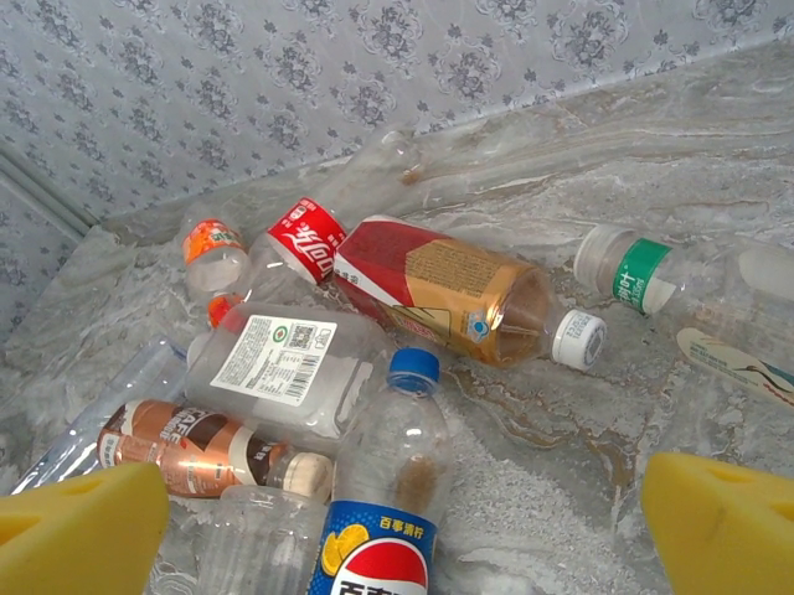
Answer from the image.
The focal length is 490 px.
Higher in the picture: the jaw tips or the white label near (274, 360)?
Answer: the white label near (274, 360)
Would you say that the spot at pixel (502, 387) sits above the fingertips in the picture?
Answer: yes
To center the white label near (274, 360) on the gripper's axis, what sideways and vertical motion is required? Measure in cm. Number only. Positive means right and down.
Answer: -8.4, 10.5
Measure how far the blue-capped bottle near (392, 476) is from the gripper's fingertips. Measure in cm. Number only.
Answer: 18.3
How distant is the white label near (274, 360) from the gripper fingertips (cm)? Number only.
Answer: 24.8
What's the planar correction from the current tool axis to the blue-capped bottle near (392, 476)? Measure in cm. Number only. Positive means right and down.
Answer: -0.4, 13.0
